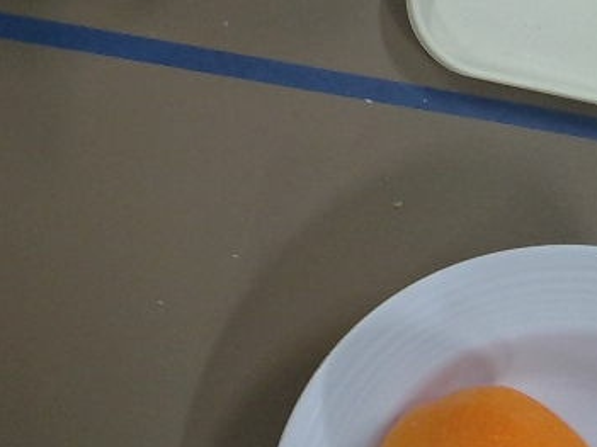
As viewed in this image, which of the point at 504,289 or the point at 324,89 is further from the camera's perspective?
the point at 324,89

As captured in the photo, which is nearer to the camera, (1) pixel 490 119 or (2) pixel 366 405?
(2) pixel 366 405

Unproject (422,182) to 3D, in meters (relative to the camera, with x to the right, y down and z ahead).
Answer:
(0.053, -0.018, 0.345)

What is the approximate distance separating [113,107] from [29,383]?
0.115 m

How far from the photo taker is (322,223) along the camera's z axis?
33.5 cm

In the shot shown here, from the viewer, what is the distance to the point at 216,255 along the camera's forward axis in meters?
0.325

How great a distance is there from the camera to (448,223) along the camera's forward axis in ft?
1.143

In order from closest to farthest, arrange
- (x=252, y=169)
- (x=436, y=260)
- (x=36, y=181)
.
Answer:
(x=36, y=181) < (x=252, y=169) < (x=436, y=260)

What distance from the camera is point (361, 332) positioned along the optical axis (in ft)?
0.993

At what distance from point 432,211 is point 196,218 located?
103 mm

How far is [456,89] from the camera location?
0.346m

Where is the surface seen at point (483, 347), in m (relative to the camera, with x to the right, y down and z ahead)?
(0.072, 0.048, 0.317)

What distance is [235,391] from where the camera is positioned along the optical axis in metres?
0.330

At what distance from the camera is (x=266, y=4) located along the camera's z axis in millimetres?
324

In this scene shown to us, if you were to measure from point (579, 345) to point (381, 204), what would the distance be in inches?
3.80

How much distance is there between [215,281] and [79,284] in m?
0.055

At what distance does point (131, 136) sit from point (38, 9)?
0.205ft

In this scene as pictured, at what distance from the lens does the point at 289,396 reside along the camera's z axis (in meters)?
0.335

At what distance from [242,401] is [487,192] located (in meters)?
0.139

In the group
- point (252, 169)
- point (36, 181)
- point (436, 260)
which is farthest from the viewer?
point (436, 260)

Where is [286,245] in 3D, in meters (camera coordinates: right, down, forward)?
(-0.005, 0.009, 0.332)

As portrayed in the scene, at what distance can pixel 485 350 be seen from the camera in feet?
1.043

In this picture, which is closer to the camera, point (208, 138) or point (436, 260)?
point (208, 138)
